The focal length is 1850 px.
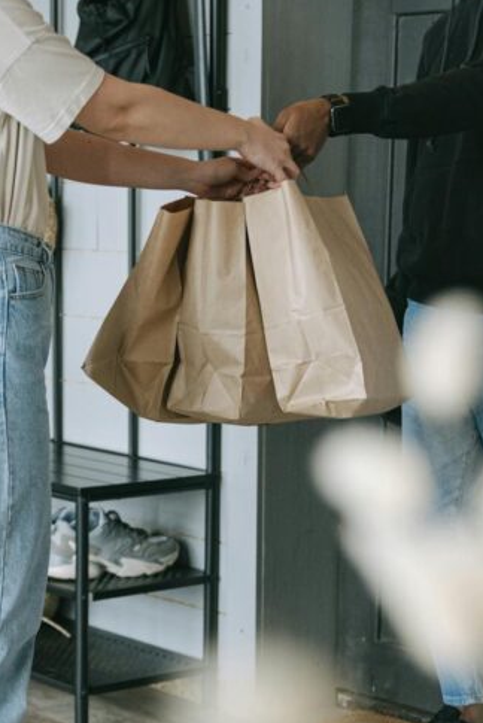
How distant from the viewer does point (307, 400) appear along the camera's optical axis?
118 inches

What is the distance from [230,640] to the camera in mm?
4224

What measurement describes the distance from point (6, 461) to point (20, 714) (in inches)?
15.3

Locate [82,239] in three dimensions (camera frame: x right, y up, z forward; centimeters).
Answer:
(-39, 30, 465)

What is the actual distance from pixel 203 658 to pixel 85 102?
2.00 m

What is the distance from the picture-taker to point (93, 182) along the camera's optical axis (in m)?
2.98

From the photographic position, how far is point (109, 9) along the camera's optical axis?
4277 millimetres

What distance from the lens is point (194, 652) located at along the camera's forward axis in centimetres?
440

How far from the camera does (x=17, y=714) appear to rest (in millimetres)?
2706

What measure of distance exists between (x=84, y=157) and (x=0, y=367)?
549 mm

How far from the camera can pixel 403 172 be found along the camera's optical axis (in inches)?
162

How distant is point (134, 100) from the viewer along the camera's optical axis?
106 inches

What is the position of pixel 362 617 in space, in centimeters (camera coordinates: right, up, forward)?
(28, -59, 426)

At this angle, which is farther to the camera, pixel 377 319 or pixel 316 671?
pixel 377 319

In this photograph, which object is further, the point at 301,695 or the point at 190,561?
the point at 190,561

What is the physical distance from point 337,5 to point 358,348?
142 centimetres

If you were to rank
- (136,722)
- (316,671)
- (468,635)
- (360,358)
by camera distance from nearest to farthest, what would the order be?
1. (468,635)
2. (316,671)
3. (360,358)
4. (136,722)

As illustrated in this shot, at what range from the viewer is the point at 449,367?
38 centimetres

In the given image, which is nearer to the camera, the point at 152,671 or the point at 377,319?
the point at 377,319

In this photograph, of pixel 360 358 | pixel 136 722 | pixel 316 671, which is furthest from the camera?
pixel 136 722

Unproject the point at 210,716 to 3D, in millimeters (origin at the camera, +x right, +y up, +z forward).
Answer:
(-68, -783, 4055)

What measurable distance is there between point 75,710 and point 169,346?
4.32 ft

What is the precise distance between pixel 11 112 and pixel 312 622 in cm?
199
